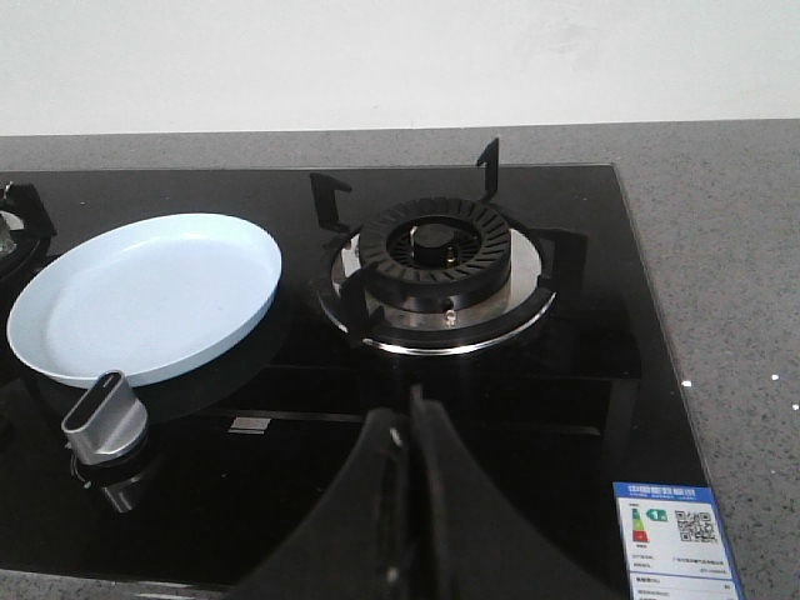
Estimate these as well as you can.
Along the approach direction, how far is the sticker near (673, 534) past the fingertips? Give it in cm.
approx. 12.3 centimetres
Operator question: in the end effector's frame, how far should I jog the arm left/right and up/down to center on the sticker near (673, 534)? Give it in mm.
right: 123 millimetres / down: 133 millimetres
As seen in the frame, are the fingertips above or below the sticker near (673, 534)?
above
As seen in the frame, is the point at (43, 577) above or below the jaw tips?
below
